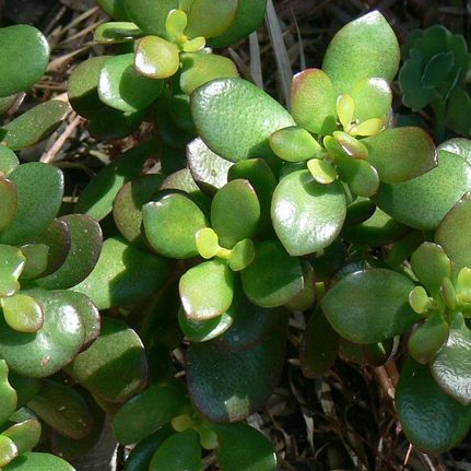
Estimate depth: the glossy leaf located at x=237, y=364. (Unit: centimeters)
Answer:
Approx. 51.9cm.
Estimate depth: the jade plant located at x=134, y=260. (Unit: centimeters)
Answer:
Approx. 52.1cm.
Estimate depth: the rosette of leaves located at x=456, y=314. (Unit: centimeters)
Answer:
Approx. 49.4cm.
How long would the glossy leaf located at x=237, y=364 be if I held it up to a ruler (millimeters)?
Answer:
Approx. 40mm.
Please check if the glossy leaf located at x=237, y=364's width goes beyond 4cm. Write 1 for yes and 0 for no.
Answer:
0
